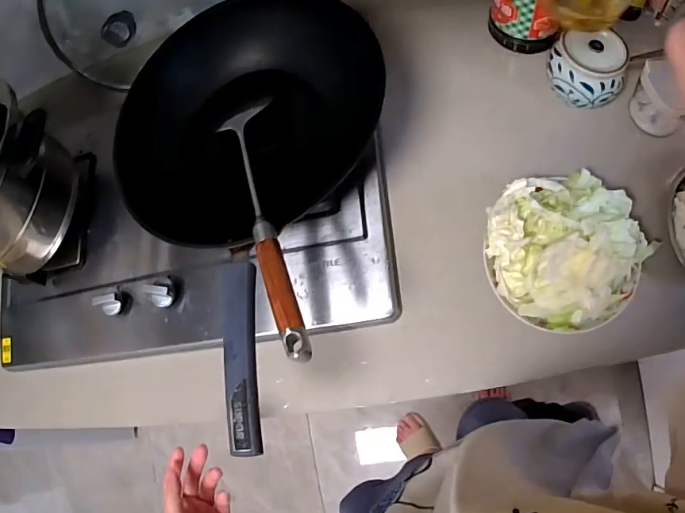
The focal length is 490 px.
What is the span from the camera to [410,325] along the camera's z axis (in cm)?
57.6

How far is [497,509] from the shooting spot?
0.248m

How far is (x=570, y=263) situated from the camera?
48.3 centimetres

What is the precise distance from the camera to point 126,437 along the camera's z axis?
5.084 feet

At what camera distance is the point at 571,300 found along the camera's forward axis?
0.503 m

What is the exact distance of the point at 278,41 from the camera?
0.585 m

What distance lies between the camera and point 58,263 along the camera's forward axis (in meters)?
0.700

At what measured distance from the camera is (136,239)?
0.791m

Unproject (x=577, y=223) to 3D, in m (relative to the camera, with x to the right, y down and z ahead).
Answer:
(0.247, -0.037, 0.474)

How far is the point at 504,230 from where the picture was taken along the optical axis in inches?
19.95

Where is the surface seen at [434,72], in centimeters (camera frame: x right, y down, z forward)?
(12.3, -27.2, 67.4)

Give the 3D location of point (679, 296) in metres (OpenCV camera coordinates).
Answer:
(0.463, 0.053, 0.557)
